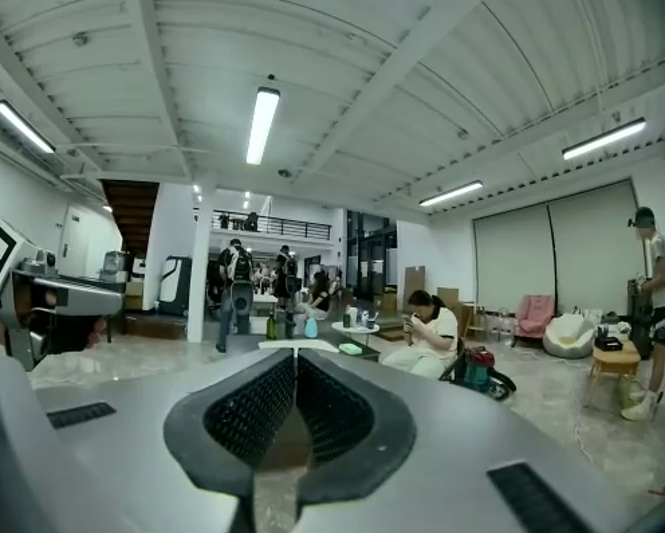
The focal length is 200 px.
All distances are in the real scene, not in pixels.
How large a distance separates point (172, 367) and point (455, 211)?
617.8cm

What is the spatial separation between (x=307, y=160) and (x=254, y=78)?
1.543 meters

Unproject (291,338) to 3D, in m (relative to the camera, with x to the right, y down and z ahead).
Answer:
(-0.258, 0.480, 1.284)

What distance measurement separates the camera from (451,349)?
1.554 meters

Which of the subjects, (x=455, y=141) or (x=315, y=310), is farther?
(x=315, y=310)

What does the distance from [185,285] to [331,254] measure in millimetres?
4100

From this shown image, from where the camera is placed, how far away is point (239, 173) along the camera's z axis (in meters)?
3.081

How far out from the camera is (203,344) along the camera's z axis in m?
2.686

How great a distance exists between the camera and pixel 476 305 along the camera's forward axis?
4.257 meters

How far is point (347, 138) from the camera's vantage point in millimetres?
2318

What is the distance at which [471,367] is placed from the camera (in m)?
1.908

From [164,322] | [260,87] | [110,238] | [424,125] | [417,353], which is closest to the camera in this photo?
[260,87]

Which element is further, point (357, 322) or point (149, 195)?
point (149, 195)

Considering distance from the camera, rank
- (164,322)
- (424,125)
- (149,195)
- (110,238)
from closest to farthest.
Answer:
(424,125)
(164,322)
(149,195)
(110,238)

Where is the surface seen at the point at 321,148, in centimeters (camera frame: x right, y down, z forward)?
(-11.0, -154.9, 242.4)

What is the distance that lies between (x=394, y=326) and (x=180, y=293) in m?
4.367

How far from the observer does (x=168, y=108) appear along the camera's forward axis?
1269mm

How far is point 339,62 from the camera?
1.228 metres

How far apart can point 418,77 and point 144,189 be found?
15.746 feet

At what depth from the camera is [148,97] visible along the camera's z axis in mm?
1145

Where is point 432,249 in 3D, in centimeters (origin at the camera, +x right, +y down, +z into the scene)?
(264.9, -42.8, 524.5)

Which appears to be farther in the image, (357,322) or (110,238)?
(110,238)

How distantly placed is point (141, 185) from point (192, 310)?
2799 millimetres
